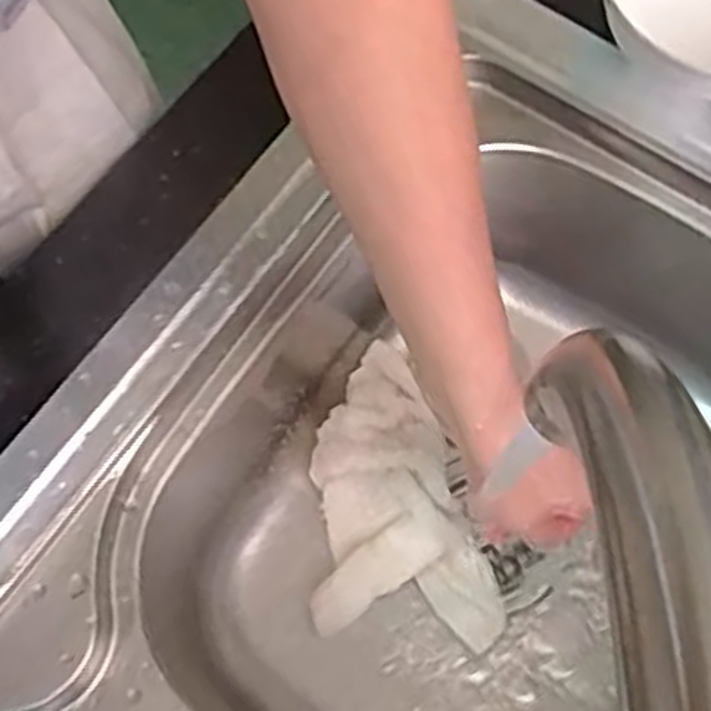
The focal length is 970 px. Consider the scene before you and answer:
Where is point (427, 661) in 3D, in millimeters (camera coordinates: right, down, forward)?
(48, 200, 642)

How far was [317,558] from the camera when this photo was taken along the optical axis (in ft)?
2.191

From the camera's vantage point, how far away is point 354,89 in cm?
37.6

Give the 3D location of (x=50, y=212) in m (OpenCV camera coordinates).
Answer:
(-0.172, -0.081, 0.566)

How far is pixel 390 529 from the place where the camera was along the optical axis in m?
0.633

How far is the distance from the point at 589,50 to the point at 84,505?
1.295 ft

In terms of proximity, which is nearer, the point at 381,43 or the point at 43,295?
the point at 381,43

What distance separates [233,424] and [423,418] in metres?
0.127

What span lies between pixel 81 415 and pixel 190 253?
0.340 feet

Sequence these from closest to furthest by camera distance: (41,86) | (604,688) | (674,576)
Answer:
1. (674,576)
2. (41,86)
3. (604,688)

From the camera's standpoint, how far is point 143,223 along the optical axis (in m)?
0.550

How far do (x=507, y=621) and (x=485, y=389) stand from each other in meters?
0.274

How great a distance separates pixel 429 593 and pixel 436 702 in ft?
0.223

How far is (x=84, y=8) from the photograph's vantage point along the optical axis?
1.769 ft

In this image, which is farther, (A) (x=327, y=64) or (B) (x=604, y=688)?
(B) (x=604, y=688)

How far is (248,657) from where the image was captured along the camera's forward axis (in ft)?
2.027

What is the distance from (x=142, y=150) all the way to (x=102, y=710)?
0.299 m

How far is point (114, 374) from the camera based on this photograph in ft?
1.689

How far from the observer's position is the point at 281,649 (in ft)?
2.086

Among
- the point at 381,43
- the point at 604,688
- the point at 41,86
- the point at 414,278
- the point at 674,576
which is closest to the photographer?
the point at 674,576

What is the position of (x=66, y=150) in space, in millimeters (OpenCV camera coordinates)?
(-158, -113, 547)

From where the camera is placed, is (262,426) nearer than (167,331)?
No

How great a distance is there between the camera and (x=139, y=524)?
1.682ft
